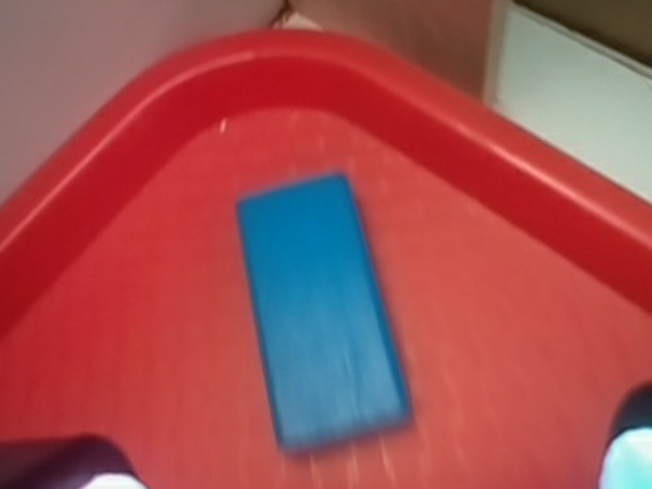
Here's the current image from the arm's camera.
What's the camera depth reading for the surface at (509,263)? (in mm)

About 152 millimeters.

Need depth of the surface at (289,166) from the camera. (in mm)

About 175 millimeters.

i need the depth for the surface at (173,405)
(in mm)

About 153 millimeters.

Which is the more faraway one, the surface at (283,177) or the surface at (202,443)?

The surface at (283,177).

